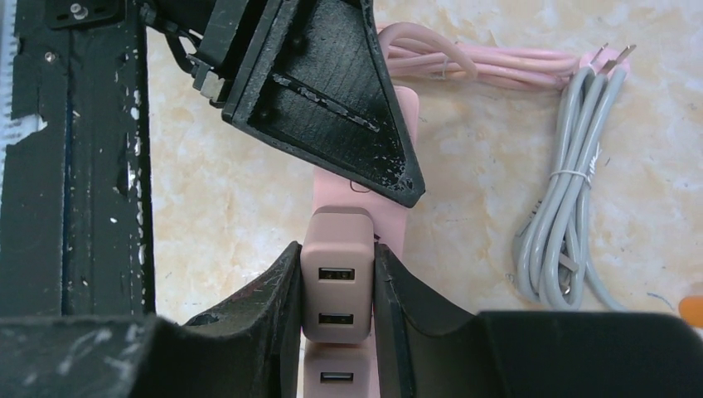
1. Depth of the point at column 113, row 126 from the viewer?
roughly 30.8 cm
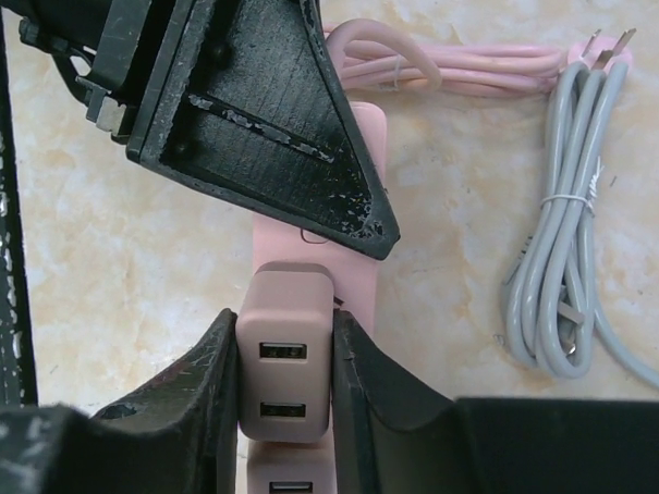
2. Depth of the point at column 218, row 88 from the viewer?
roughly 13.5 cm
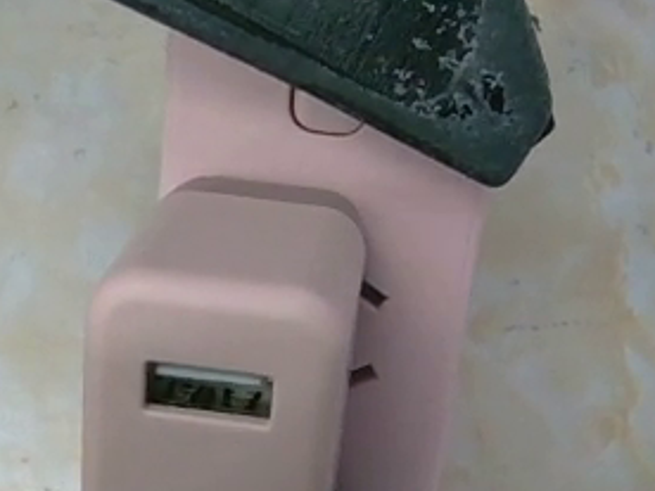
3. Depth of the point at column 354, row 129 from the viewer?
roughly 13.3 cm
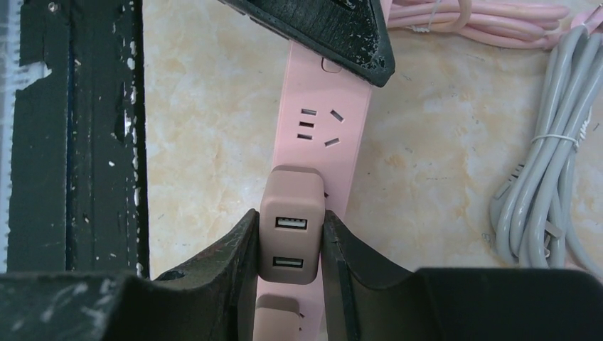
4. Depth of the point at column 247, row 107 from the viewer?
roughly 26.4 cm
